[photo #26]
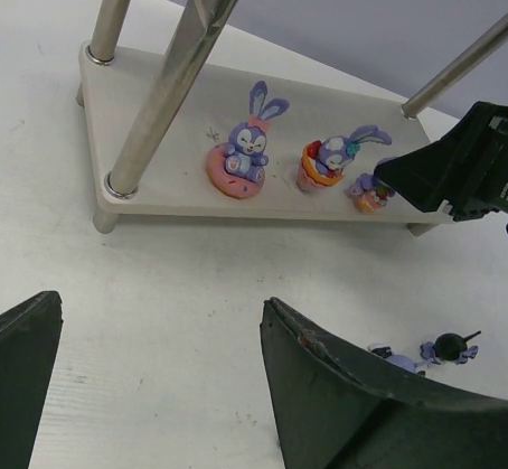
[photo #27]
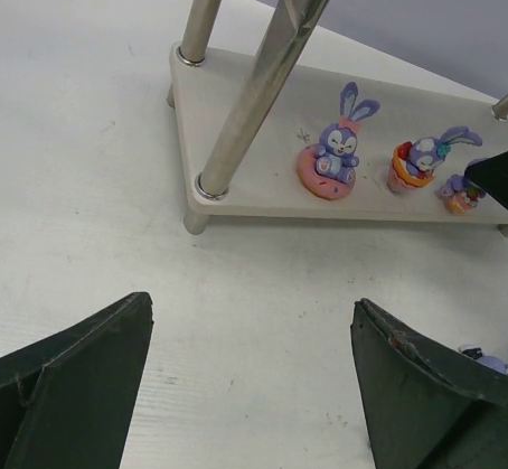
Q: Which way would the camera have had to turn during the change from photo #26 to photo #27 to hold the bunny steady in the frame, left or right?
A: right
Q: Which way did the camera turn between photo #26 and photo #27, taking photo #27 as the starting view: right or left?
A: right
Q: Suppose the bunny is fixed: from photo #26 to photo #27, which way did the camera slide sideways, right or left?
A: left
